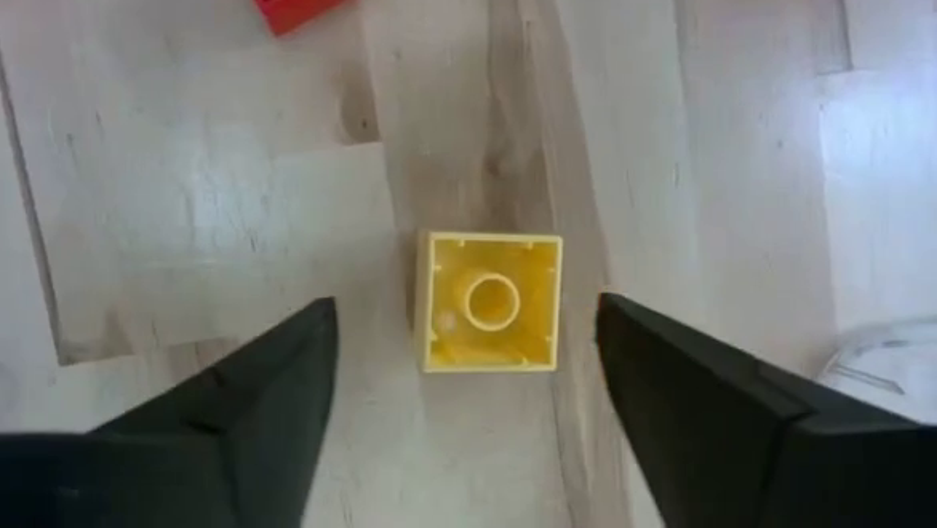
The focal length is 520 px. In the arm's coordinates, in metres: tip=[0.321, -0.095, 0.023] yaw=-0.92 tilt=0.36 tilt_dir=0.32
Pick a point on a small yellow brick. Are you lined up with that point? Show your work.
Small yellow brick: pixel (490, 300)
Going straight down, the gripper lands at: (462, 311)
Gap right in the image ≈ 0.007 m
Gap up in the image ≈ 0.002 m
Image right, in the arm's axes = (cos(yaw), sin(yaw)) = (cos(-0.92), sin(-0.92)) = (0.606, -0.796)
Image up, in the arm's axes = (-sin(yaw), cos(yaw)) = (0.796, 0.606)
Move = gap right * image right + gap up * image up = 0.007 * (0.606, -0.796) + 0.002 * (0.796, 0.606) = (0.006, -0.004) m
Goal = tip + move = (0.321, -0.095) + (0.006, -0.004) = (0.327, -0.099) m
Length of the move = sqrt(0.006^2 + (-0.004)^2) = 0.007 m
Lined up (within 0.02 m)? 0.007 < 0.02, so yes
